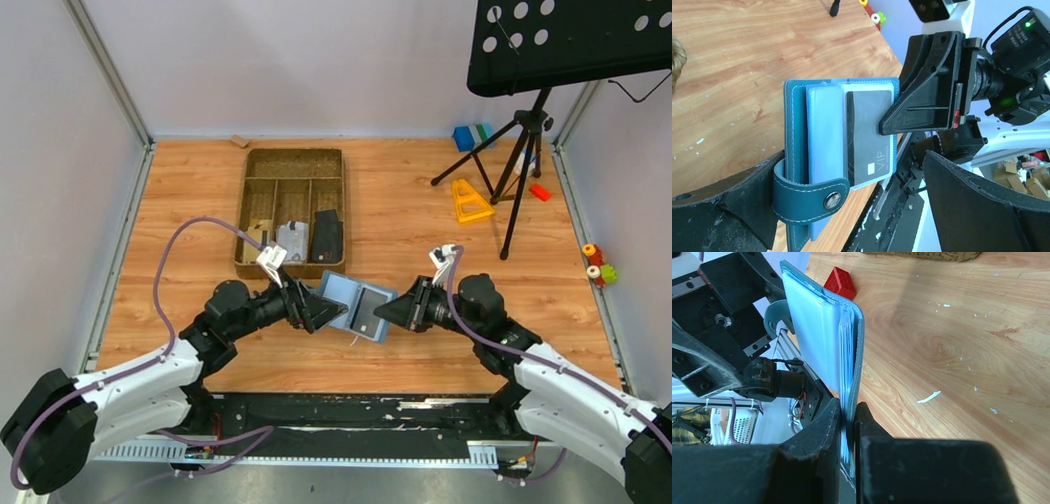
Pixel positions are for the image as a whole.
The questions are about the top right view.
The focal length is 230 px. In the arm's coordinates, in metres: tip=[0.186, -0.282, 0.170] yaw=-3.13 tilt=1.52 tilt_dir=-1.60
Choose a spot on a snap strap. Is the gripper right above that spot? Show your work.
Snap strap: at (811, 197)
Going straight down, the gripper lands at: (759, 206)
Gap right in the picture ≈ -0.034 m, after correcting for the viewing angle (in raw pixels, the point is right of the landing spot)
Gap up in the picture ≈ -0.038 m, after correcting for the viewing angle (in raw pixels, the point is above the landing spot)
Picture right, in the arm's axes = (cos(yaw), sin(yaw)) = (cos(-3.13), sin(-3.13)) = (-1.000, -0.012)
Picture up, in the arm's axes = (-sin(yaw), cos(yaw)) = (0.012, -1.000)
Move = gap right · picture right + gap up · picture up = -0.034 · (-1.000, -0.012) + (-0.038) · (0.012, -1.000) = (0.034, 0.038) m
Goal = tip + move = (0.186, -0.282) + (0.034, 0.038) = (0.220, -0.244) m
Distance to move = √(0.034² + 0.038²) = 0.051 m
Lined up (within 0.02 m)? 0.051 ≥ 0.02, so no
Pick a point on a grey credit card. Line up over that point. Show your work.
Grey credit card: at (870, 134)
Going straight down, the gripper lands at: (759, 206)
Gap right in the picture ≈ 0.037 m
Gap up in the picture ≈ 0.045 m
Picture right, in the arm's axes = (cos(yaw), sin(yaw)) = (cos(-3.13), sin(-3.13)) = (-1.000, -0.012)
Picture up, in the arm's axes = (-sin(yaw), cos(yaw)) = (0.012, -1.000)
Move = gap right · picture right + gap up · picture up = 0.037 · (-1.000, -0.012) + 0.045 · (0.012, -1.000) = (-0.036, -0.045) m
Goal = tip + move = (0.186, -0.282) + (-0.036, -0.045) = (0.150, -0.327) m
Distance to move = √((-0.036)² + (-0.045)²) = 0.058 m
Lined up already (within 0.02 m)? 0.058 ≥ 0.02, so no
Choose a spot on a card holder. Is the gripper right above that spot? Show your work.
Card holder: at (819, 132)
Going straight down, the gripper lands at: (759, 206)
Gap right in the picture ≈ -0.032 m, after correcting for the viewing angle (in raw pixels, the point is right of the landing spot)
Gap up in the picture ≈ 0.002 m
Picture right, in the arm's axes = (cos(yaw), sin(yaw)) = (cos(-3.13), sin(-3.13)) = (-1.000, -0.012)
Picture up, in the arm's axes = (-sin(yaw), cos(yaw)) = (0.012, -1.000)
Move = gap right · picture right + gap up · picture up = -0.032 · (-1.000, -0.012) + 0.002 · (0.012, -1.000) = (0.032, -0.002) m
Goal = tip + move = (0.186, -0.282) + (0.032, -0.002) = (0.218, -0.284) m
Distance to move = √(0.032² + (-0.002)²) = 0.032 m
Lined up (within 0.02 m)? 0.032 ≥ 0.02, so no
